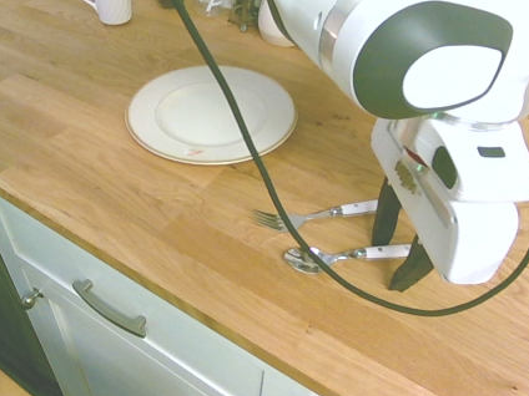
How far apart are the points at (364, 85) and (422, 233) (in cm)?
18.6
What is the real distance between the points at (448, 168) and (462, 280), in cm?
9.3
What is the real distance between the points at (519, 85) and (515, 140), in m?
0.05
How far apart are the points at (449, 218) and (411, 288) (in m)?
0.13
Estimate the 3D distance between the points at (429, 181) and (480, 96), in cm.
11.7
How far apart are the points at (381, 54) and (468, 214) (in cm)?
15.0
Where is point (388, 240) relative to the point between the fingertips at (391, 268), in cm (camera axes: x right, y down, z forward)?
0.3, -2.6, 1.7
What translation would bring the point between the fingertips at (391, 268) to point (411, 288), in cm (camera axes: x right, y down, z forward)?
0.5, 0.9, -4.1
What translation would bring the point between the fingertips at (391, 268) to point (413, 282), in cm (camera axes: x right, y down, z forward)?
0.4, 0.0, -5.1
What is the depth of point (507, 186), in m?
0.35
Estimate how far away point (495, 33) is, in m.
0.30
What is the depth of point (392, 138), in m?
0.49
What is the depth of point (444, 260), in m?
0.39
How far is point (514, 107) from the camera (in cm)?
36.8
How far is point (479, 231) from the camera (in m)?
0.36
